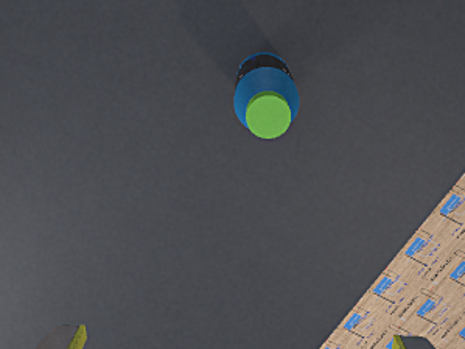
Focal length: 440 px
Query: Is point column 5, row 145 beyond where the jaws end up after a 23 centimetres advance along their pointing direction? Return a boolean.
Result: true
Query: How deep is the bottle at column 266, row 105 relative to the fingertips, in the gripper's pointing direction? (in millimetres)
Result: 177 millimetres
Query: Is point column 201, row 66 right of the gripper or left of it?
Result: left
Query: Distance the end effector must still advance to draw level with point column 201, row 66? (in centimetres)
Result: 29.9 centimetres
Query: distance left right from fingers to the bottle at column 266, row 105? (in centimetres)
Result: 1.7 centimetres to the right
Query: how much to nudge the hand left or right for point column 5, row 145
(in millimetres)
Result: 238 millimetres to the left
